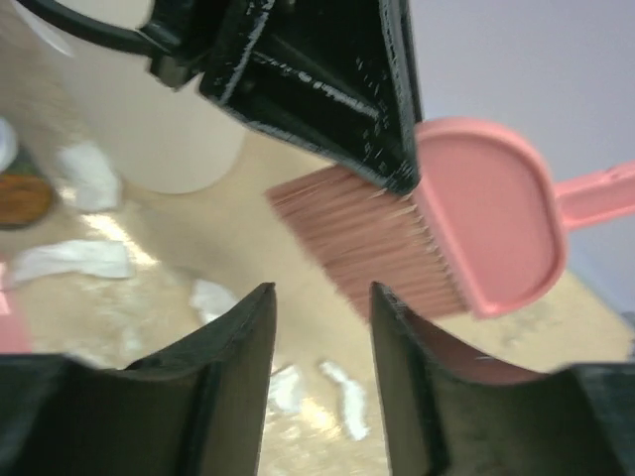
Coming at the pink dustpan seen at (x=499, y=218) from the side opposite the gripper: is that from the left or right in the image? right
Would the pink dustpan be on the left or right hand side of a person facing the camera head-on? left
